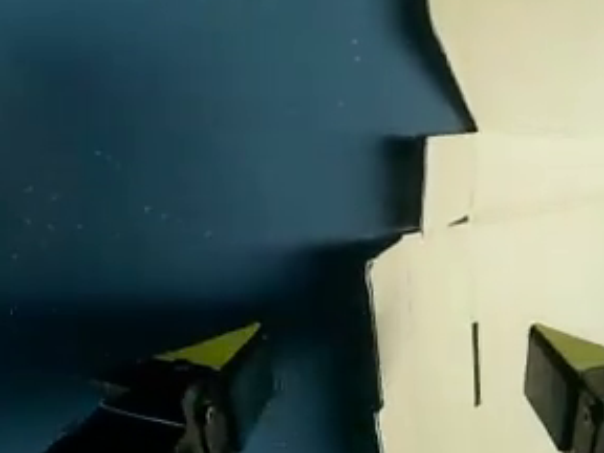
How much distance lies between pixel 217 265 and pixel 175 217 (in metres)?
0.020

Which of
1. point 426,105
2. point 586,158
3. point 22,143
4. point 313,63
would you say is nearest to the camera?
point 22,143

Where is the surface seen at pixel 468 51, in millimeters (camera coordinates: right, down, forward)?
(72, -77, 173)

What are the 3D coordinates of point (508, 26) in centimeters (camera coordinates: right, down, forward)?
(10.0, -10.0, 18.5)

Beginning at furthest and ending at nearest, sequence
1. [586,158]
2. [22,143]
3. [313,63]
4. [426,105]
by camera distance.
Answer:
[586,158] > [426,105] > [313,63] > [22,143]

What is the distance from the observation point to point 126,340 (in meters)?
0.126

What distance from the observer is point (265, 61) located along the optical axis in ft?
0.455

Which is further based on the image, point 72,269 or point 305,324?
point 305,324

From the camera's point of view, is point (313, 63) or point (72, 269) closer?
point (72, 269)

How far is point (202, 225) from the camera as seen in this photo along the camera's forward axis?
13.4cm

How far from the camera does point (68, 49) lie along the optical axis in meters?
0.112

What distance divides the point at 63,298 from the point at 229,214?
5.9cm

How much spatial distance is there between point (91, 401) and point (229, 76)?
0.112 metres

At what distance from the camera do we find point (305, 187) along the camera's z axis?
148 mm

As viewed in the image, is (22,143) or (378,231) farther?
(378,231)

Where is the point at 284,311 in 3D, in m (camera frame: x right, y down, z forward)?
(-0.007, 0.029, 0.148)

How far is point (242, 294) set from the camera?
5.56 inches

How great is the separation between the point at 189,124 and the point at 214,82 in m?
0.016

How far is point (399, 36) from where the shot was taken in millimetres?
160

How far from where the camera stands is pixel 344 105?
15.2 centimetres

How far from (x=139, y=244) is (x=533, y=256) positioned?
183mm

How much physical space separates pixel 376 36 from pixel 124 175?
104mm

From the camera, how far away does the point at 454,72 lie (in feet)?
0.543
